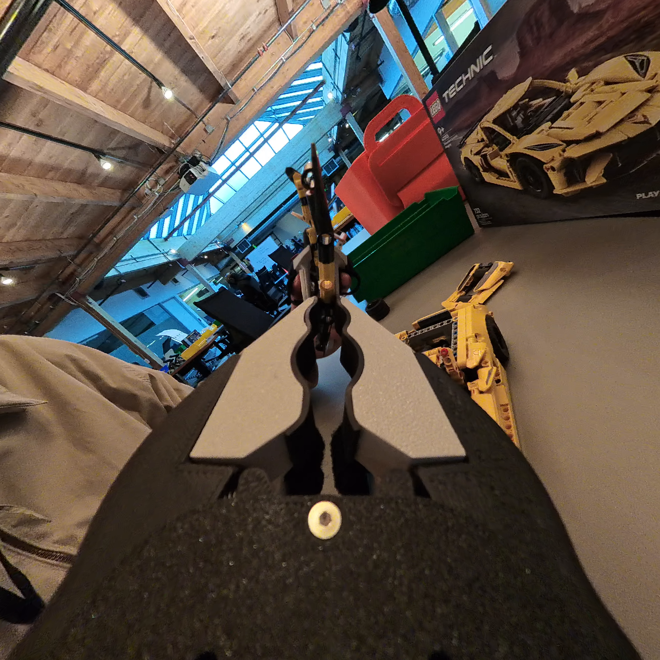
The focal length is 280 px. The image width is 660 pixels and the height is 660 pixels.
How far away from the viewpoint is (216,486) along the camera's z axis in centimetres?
5.8

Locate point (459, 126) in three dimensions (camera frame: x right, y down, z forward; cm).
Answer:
(21.1, -33.1, 45.1)

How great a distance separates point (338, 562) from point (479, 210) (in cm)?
63.0

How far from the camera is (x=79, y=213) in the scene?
4.36 m

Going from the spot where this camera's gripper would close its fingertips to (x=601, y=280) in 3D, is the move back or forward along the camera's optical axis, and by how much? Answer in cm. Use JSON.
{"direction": "forward", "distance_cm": 12.2}

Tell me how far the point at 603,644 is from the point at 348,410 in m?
0.05

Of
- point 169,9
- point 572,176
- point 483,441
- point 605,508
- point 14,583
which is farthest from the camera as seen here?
point 169,9

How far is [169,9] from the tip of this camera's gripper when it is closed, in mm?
3988

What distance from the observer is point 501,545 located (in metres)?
0.05

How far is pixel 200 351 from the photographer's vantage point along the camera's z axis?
3429 millimetres

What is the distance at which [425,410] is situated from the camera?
0.245 feet

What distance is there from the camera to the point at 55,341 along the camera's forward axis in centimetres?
40.9

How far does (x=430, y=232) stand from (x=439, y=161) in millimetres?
298

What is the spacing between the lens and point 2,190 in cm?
286.5

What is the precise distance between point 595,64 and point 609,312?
9.24 inches

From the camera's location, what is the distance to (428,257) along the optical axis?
0.59m

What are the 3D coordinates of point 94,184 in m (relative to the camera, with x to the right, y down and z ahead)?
(-3.519, -2.171, 4.129)

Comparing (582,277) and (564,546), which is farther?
(582,277)

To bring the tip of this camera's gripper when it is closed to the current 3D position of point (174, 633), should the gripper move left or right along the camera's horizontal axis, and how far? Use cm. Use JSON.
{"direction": "left", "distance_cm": 2.1}

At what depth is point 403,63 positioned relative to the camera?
4.29 m

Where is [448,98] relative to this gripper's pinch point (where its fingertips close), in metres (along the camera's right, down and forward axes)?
(0.187, -0.349, 0.283)

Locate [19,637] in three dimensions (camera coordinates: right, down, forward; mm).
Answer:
(-246, 243, 219)

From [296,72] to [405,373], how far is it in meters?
5.97

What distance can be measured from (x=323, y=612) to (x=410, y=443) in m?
0.04

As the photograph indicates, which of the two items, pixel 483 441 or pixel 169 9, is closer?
pixel 483 441

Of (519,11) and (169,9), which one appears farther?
(169,9)

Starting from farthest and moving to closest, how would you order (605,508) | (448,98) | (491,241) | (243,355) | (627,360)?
(491,241)
(448,98)
(627,360)
(605,508)
(243,355)
